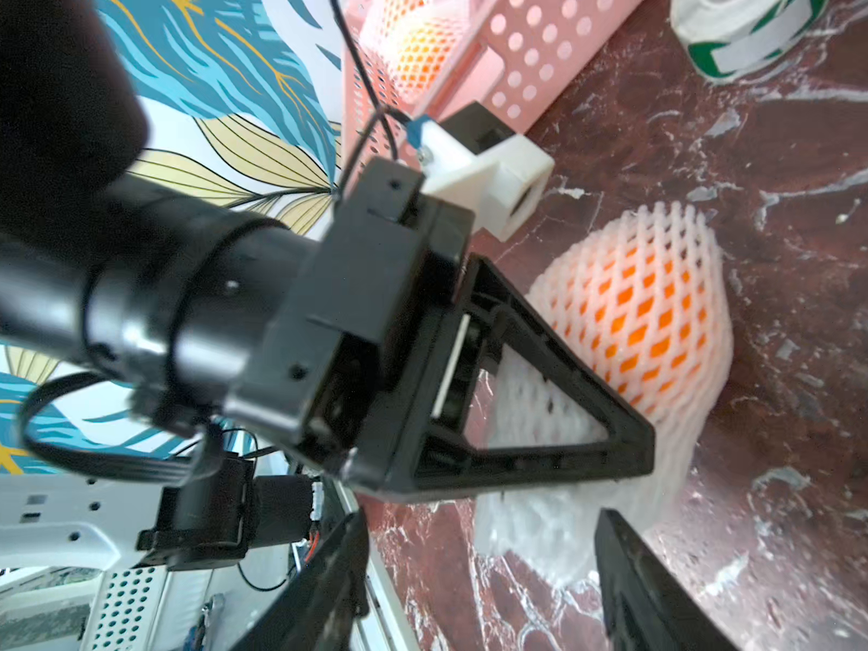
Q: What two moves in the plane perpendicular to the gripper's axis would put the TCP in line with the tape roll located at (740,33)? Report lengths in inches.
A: 4.2 inches right, 4.7 inches up
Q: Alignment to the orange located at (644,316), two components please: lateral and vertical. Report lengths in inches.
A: 2.2 inches right, 1.3 inches up
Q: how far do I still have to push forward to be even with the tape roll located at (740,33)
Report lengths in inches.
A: 4.8 inches
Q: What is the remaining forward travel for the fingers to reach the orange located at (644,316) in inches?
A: 2.1 inches
